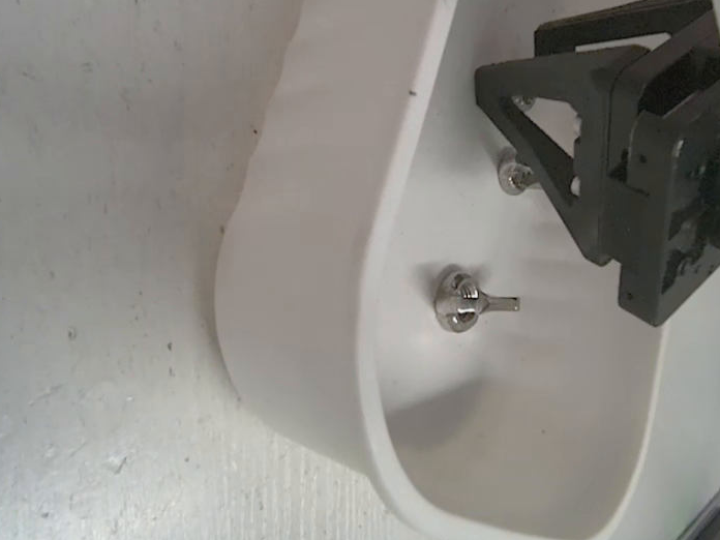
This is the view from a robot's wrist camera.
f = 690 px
[request] Is it more than 8.6cm from the camera to the surface at (168, 360)? Answer yes or no.
[reply] Yes
[request] Which of the surface at (295, 1) and the surface at (139, 217) is at the greater distance from the camera?
[reply] The surface at (295, 1)
[request] How far does the surface at (111, 500) lie from the point of view of this shot? Use centimetres.
[reply] Roughly 16.6cm
[request] How far is the surface at (599, 474) from me, looking through this camera? Use centimetres.
[reply] Roughly 24.2cm
[request] What distance is the surface at (114, 199) from the camera at? Use centimetres.
[reply] Roughly 15.7cm
[request] How distant is the surface at (295, 1) from the surface at (599, 474)? Use centimetres.
[reply] Roughly 17.5cm
[request] Depth to the surface at (53, 380), please. Use centimetres.
[reply] Roughly 15.2cm
